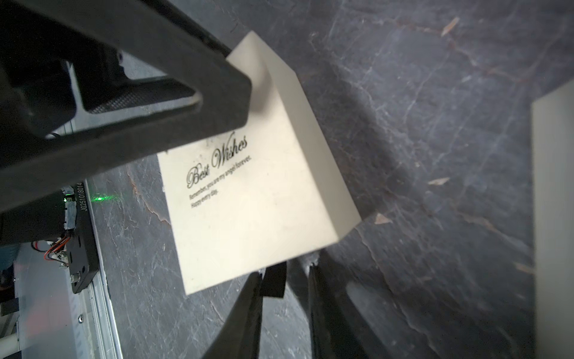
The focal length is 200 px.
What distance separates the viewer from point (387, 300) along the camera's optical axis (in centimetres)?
8.2

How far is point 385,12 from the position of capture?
3.43 inches

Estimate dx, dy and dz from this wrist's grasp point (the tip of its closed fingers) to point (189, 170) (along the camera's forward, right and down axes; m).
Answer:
(0.006, -0.047, -0.052)

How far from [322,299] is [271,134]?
6.2 cm

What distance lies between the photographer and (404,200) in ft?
0.265

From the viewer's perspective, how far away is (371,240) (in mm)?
86

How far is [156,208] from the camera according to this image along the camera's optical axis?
0.583 feet

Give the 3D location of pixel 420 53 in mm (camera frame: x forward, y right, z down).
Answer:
(80, 55, -45)

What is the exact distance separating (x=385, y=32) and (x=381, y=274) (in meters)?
0.096

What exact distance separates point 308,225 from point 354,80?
6.7cm

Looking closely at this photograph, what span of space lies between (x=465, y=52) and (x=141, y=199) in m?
0.243

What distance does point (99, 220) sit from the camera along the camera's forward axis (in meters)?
0.248

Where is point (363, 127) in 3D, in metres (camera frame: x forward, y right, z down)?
(0.090, 0.036, -0.019)

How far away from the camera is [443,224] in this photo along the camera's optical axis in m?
0.074

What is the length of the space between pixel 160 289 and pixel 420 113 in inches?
8.44

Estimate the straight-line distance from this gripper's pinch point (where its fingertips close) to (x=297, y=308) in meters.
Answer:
0.017

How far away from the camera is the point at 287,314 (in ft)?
0.348

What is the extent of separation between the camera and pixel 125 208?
211 millimetres

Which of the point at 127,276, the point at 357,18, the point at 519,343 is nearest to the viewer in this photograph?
the point at 519,343

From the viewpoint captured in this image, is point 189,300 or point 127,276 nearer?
point 189,300

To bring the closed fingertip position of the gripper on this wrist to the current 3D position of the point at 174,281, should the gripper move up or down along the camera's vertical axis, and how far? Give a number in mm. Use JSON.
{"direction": "down", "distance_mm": 29}

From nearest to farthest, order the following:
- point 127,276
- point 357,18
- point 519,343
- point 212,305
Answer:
1. point 519,343
2. point 357,18
3. point 212,305
4. point 127,276

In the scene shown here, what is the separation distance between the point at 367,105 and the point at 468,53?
36mm

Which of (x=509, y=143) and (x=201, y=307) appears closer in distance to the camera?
(x=509, y=143)

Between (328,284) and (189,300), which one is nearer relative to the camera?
(328,284)

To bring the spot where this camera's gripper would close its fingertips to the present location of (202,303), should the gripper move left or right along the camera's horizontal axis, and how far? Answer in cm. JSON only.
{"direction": "left", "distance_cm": 5.7}

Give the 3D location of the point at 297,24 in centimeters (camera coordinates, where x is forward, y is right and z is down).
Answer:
(11.0, 0.8, -7.6)
